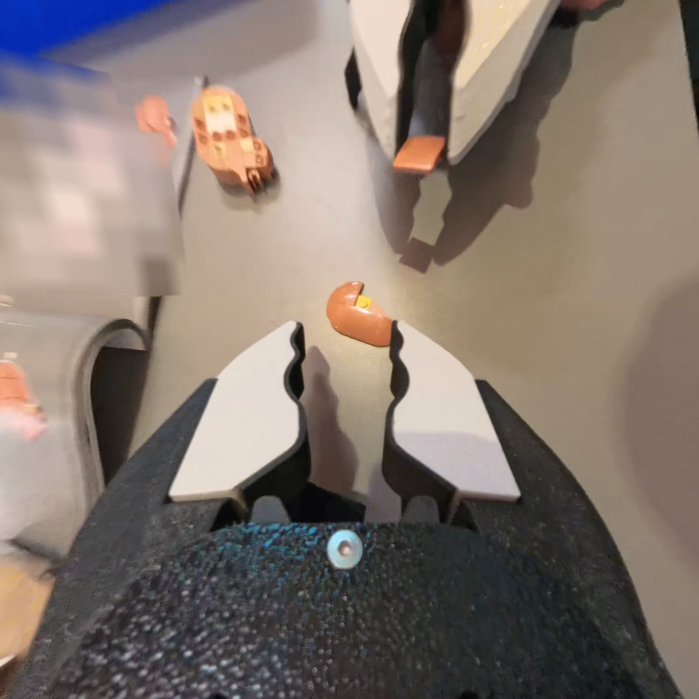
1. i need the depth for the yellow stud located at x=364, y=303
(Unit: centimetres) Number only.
16.4
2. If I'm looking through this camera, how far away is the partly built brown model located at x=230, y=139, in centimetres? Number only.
17.1
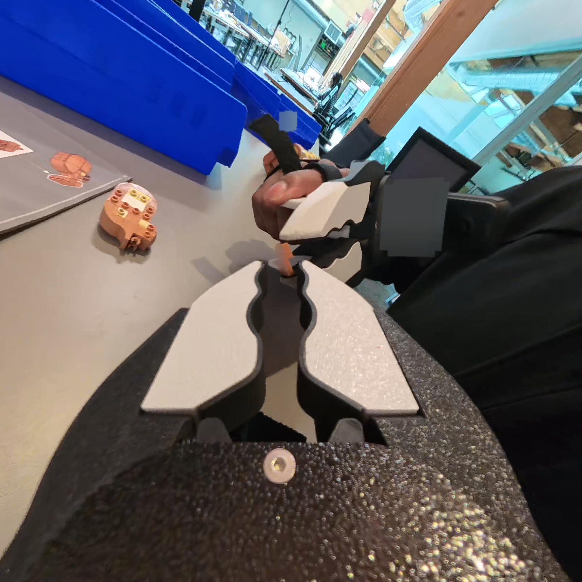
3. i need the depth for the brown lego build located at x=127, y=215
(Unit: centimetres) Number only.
19.9
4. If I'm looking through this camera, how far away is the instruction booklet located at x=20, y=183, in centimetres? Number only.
18.1
